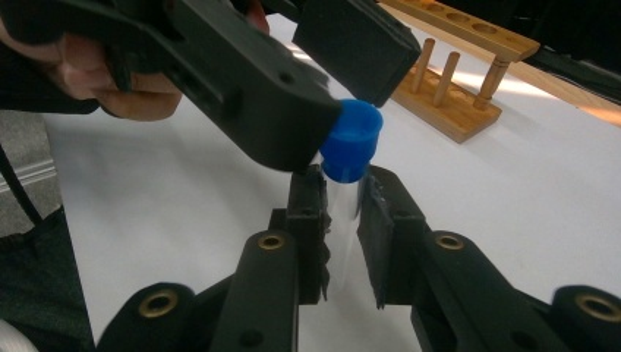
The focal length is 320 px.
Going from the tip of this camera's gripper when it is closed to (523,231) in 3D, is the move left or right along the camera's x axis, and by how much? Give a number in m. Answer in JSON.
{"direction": "right", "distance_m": 0.157}

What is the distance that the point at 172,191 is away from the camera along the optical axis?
10.09 inches

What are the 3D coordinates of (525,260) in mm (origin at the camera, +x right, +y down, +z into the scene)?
(155, 61, 228)

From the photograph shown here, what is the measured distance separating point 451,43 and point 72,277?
57.2 centimetres

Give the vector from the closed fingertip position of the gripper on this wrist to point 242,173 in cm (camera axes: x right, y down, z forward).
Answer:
(-6.6, -0.8, 16.0)

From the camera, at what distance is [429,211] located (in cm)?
25.4

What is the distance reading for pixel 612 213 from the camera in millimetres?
261

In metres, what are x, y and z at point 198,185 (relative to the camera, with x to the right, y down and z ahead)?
(-0.091, 0.008, 0.261)

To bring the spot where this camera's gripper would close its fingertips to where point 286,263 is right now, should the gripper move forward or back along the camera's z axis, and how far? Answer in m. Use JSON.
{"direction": "back", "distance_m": 0.050}

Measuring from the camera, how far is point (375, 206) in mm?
82

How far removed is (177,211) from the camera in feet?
0.798

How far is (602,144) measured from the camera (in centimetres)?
32.3

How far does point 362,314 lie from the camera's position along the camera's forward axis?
19.7 centimetres

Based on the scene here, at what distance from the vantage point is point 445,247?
0.068 metres

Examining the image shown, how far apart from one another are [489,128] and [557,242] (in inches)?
5.37

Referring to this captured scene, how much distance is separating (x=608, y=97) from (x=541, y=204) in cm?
184.3

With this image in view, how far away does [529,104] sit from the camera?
36.5cm

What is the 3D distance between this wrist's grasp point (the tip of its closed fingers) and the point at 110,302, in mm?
171

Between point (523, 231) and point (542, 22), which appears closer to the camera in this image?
point (523, 231)

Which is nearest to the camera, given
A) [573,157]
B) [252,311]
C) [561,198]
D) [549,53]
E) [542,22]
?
[252,311]

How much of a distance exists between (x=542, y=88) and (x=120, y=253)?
20.61 inches

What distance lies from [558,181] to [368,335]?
230mm

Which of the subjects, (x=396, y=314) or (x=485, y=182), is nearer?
(x=396, y=314)

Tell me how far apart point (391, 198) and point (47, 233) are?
326 mm

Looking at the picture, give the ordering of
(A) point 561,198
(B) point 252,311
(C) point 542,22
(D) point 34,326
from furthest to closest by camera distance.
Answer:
(C) point 542,22 → (A) point 561,198 → (D) point 34,326 → (B) point 252,311

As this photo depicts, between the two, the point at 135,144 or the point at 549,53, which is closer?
the point at 135,144

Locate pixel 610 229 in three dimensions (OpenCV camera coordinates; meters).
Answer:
(0.238, 0.043, 0.251)
